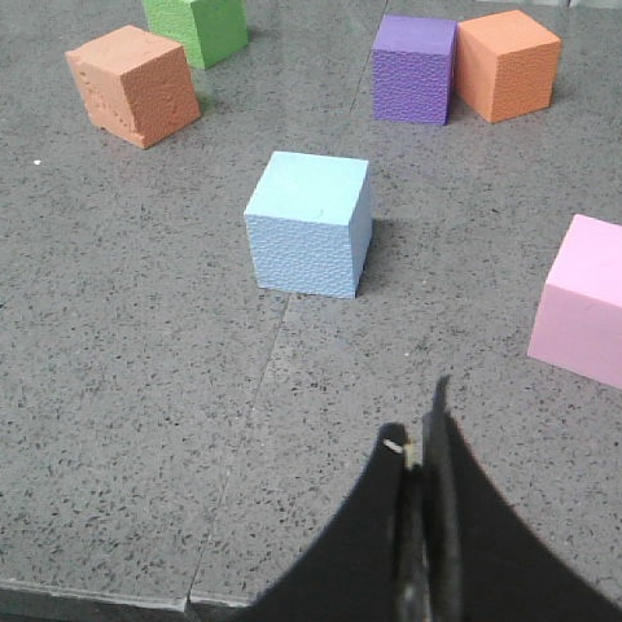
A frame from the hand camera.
In the tool frame, what's the up-or-down component of the offset to the purple cube at (414, 48) from the tool axis in cm?
=> 7.6 centimetres up
remaining end effector advance to the purple cube at (414, 48) in cm?
=> 42.3 centimetres
How far do the fingertips need to slide left or right to match up with the purple cube at (414, 48) in cm?
=> 0.2 centimetres to the left
